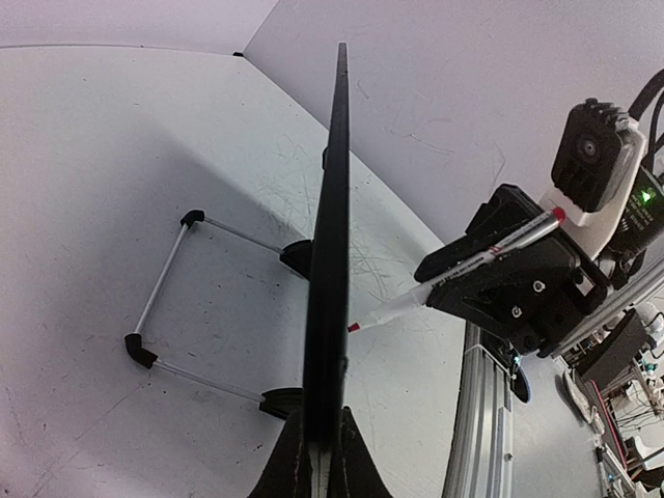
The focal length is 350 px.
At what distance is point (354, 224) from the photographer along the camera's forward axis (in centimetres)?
51.5

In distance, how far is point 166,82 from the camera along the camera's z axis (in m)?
0.453

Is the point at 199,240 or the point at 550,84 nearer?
the point at 199,240

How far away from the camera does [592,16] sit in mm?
453

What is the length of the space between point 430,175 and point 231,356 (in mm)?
587

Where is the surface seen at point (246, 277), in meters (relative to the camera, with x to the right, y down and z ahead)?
(-0.070, 0.032, 0.315)

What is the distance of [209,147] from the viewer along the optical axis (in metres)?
0.411

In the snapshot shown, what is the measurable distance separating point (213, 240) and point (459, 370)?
35.0cm

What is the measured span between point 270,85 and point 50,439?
2.382 ft

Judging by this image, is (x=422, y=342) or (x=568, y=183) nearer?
(x=568, y=183)

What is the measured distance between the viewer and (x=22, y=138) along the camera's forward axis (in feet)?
0.766

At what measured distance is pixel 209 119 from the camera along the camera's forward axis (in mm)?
456

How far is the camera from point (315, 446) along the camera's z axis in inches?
2.64

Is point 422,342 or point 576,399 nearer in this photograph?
point 422,342

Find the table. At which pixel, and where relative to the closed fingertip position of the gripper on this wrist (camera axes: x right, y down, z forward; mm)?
[93,156], offset (-219, -134, 189)

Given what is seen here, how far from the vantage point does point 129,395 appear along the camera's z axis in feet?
0.602

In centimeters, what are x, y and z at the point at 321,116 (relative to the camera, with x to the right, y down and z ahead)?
(-0.5, -28.3, 76.0)

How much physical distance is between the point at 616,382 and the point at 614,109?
146.3 centimetres
